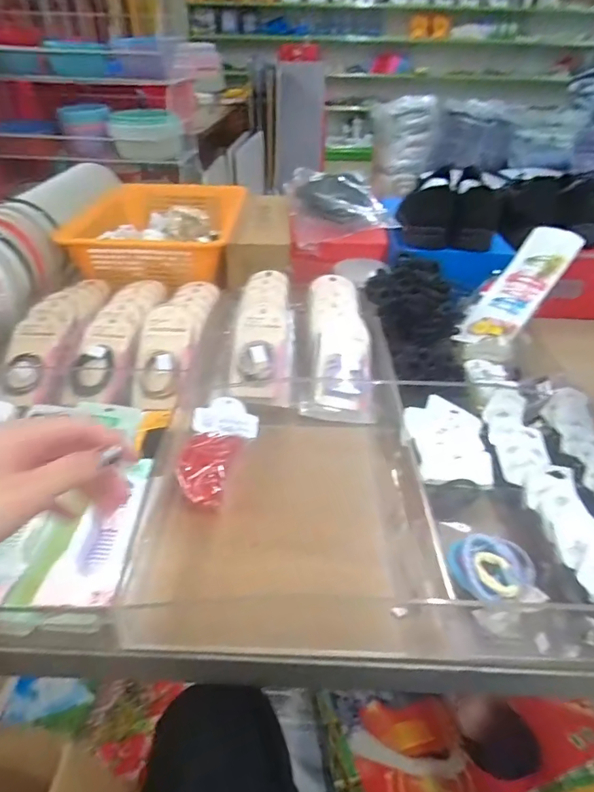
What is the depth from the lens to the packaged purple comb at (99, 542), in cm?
41.5
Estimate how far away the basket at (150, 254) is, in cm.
96.7
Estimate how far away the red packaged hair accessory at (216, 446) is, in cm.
52.6
